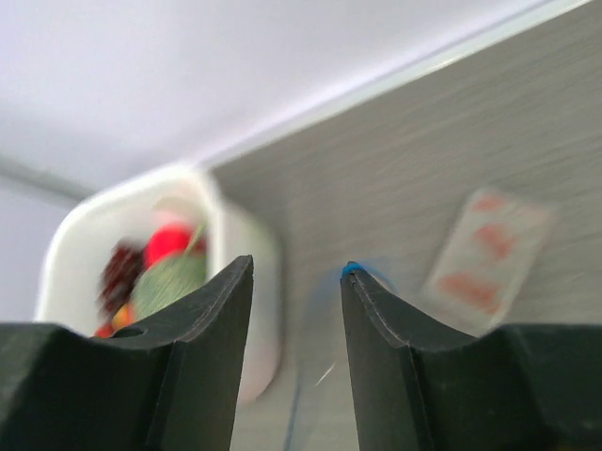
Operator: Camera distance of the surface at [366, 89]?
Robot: Approx. 48.8 cm.
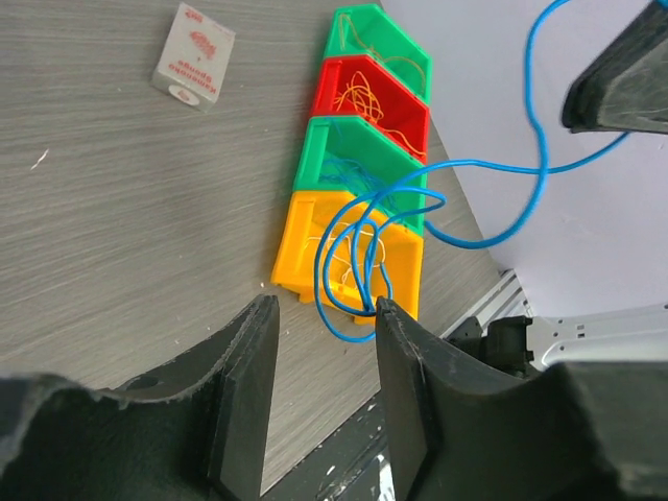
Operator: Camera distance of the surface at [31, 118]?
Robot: Approx. 36.1 cm.
